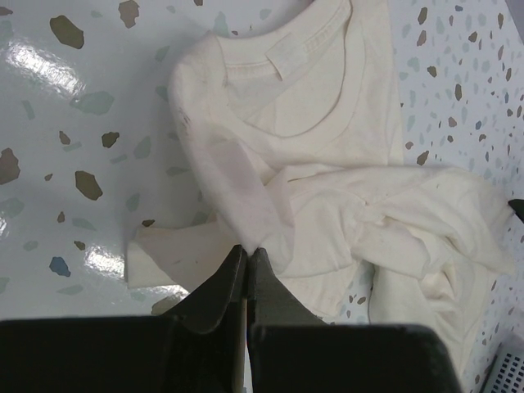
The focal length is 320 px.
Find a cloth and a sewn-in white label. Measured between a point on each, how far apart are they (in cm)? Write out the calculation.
Cloth: at (288, 112), depth ≈ 27.0 cm
Sewn-in white label: at (288, 55), depth ≈ 24.9 cm
Offset across the image ≈ 3.9 cm
Depth offset = 27.0 − 24.9 = 2.1 cm
Straight-line distance = √(offset across the image² + depth offset²) = √(3.9² + 2.1²) = 4.4 cm
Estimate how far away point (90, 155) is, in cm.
20.3
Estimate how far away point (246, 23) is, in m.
0.242
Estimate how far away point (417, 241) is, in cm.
32.6
